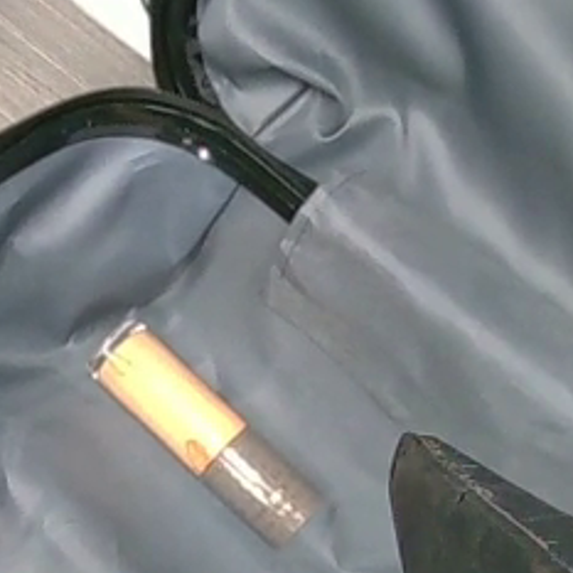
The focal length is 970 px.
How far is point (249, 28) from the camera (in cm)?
39.4
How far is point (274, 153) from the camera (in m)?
0.412
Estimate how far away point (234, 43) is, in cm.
39.7
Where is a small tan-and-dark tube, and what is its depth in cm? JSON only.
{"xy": [138, 370], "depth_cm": 41.9}
